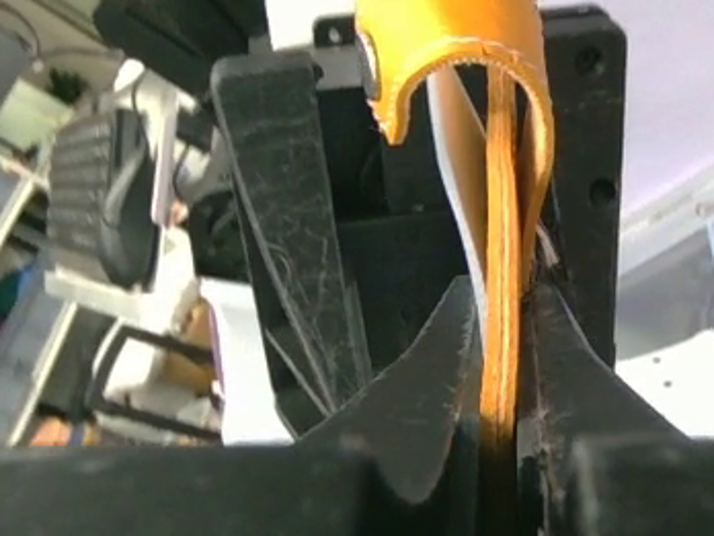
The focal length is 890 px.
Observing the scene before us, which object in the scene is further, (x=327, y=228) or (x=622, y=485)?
(x=327, y=228)

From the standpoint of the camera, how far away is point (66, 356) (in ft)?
12.858

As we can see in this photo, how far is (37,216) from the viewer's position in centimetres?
426.8

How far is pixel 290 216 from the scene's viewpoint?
0.655 ft

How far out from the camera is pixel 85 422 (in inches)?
139.00

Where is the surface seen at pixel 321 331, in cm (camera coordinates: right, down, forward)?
(-0.7, 1.3, 19.8)

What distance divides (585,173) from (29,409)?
382.7cm

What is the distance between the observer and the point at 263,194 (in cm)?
20.0

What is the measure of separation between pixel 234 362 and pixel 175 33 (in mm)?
181

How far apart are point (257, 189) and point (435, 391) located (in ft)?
0.373

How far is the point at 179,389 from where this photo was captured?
3.132m

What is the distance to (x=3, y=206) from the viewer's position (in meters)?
4.164

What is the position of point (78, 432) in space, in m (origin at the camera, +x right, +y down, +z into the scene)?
(-0.982, 0.584, 3.499)

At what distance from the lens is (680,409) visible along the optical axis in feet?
1.441

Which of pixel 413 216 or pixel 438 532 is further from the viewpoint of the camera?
pixel 413 216

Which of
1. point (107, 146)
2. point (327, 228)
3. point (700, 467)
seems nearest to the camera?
point (700, 467)

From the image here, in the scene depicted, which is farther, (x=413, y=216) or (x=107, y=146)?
(x=107, y=146)

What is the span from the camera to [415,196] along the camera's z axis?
214 mm

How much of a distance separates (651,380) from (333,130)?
313 millimetres

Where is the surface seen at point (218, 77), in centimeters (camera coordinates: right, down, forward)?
(-2.9, -4.1, 19.7)

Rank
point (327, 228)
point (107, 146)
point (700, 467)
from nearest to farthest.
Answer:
point (700, 467) < point (327, 228) < point (107, 146)

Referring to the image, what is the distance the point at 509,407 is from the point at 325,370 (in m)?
0.105

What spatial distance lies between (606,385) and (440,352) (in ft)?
0.073
